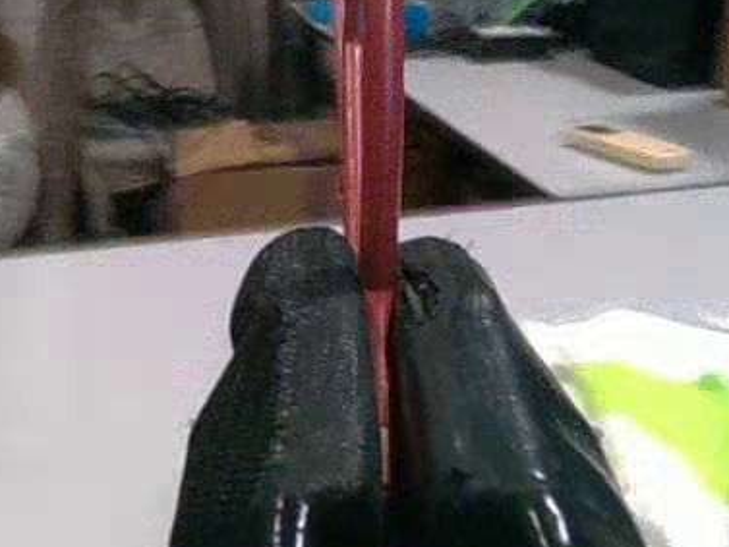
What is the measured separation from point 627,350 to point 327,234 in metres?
0.353

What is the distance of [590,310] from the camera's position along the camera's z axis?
51.0 cm

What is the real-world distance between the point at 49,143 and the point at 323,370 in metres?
1.255

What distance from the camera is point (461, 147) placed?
879 mm

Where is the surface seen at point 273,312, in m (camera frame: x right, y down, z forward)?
(-0.009, 0.004, 0.075)

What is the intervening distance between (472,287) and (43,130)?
125.6 cm

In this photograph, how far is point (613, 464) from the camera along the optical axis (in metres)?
0.325

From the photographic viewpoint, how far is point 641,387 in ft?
1.219

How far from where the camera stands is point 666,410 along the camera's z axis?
35.9 centimetres

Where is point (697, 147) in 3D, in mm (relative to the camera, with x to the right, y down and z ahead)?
(335, -128, 813)

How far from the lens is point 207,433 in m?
0.066

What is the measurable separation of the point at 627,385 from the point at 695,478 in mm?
60

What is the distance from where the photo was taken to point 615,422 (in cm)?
34.7

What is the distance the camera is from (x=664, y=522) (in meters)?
0.295

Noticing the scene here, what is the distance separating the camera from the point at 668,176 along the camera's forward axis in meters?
0.745

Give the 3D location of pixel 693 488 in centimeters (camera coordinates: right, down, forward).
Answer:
(12.3, 8.0, 31.3)
